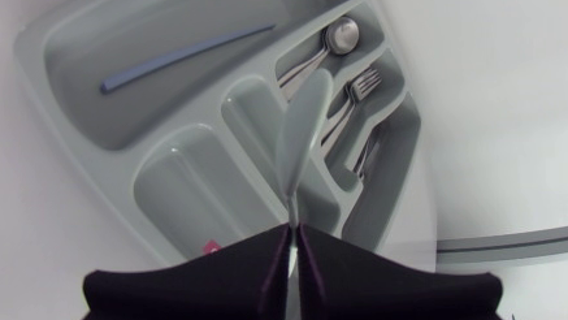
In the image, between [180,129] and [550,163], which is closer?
[180,129]

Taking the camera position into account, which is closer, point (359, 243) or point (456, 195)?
point (359, 243)

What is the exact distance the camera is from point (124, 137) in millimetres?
152

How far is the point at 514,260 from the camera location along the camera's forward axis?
0.437 m

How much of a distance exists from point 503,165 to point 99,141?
805 mm

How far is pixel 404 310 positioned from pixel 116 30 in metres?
0.196

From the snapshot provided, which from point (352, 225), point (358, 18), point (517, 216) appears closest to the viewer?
point (352, 225)

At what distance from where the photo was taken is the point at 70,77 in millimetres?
131

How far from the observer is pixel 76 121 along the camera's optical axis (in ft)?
0.433

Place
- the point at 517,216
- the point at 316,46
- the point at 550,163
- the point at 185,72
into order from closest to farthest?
1. the point at 185,72
2. the point at 316,46
3. the point at 550,163
4. the point at 517,216

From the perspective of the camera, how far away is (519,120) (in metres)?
0.521

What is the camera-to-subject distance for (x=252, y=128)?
8.21 inches

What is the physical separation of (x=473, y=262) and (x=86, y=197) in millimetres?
651

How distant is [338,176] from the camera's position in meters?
0.251

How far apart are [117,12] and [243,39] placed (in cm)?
11.8

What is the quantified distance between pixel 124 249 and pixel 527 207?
0.904 metres

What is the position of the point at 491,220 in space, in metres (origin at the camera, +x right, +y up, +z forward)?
(0.610, -0.184, 0.703)

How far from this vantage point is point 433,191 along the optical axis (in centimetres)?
57.5

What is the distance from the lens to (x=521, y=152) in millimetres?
555

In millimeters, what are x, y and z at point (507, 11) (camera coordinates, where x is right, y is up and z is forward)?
(447, 299, 411)

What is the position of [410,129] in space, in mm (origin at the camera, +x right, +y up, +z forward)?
(170, 41, 373)

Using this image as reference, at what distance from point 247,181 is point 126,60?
108 mm

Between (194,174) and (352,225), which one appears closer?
(194,174)
